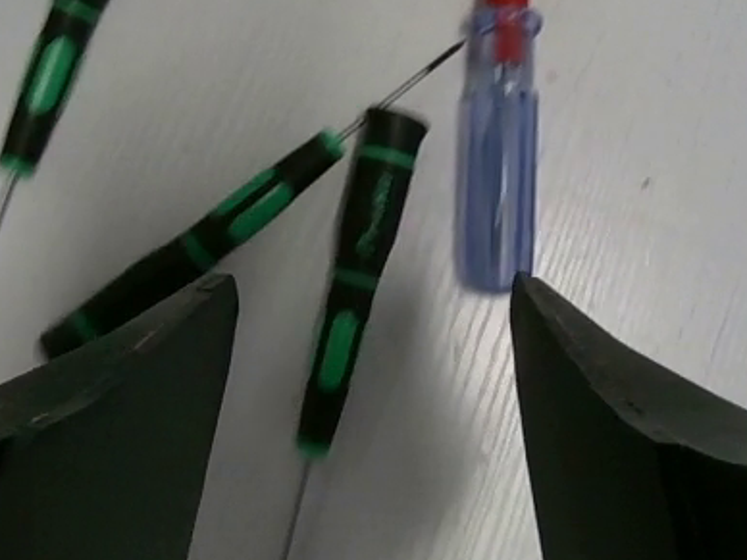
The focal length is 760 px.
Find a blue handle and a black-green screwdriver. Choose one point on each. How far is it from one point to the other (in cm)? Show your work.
Blue handle: at (499, 99), depth ≈ 21.6 cm
Black-green screwdriver: at (178, 262), depth ≈ 20.6 cm
Difference across the image ≈ 10.0 cm
Depth difference = 21.6 - 20.6 = 1.0 cm
Total distance = √(difference across the image² + depth difference²) = √(10.0² + 1.0²) = 10.0 cm
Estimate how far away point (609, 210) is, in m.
0.227
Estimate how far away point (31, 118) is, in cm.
21.0
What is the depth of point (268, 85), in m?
0.224
